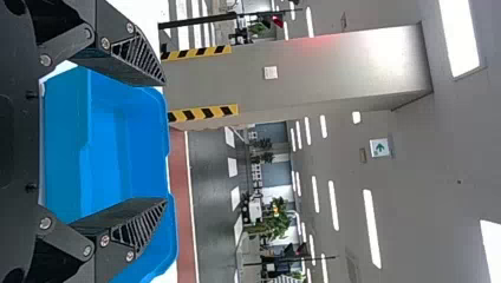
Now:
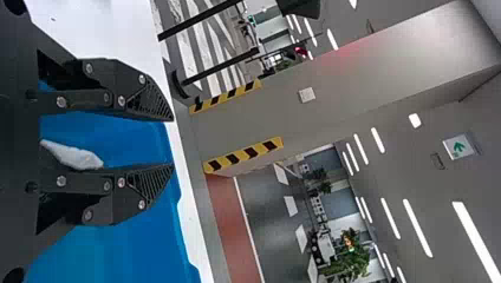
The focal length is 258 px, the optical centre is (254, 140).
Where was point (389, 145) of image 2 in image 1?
[330, 133]
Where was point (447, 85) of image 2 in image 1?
[384, 96]
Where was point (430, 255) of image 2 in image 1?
[337, 229]
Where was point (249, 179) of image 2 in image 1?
[200, 136]
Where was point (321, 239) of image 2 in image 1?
[253, 202]
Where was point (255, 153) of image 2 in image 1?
[211, 115]
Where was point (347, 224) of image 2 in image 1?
[279, 193]
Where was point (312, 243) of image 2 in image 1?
[244, 204]
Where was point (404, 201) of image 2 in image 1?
[330, 182]
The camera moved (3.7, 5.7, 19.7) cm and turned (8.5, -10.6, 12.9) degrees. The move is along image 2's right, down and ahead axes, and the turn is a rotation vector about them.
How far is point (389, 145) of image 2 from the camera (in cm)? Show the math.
Match in image 1: (330, 133)
Lens distortion: small
Without the rotation = (330, 133) rotated by (-8.5, 10.6, -12.9) degrees = (386, 148)
Parallax in x = 386 - 389 = -3 px, too small to triangulate
Depth: about 551.5 cm
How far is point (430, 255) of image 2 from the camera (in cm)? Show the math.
Match in image 1: (337, 229)
Lens distortion: small
Without the rotation = (337, 229) rotated by (-8.5, 10.6, -12.9) degrees = (427, 254)
Parallax in x = 427 - 430 = -3 px, too small to triangulate
Depth: about 545.3 cm
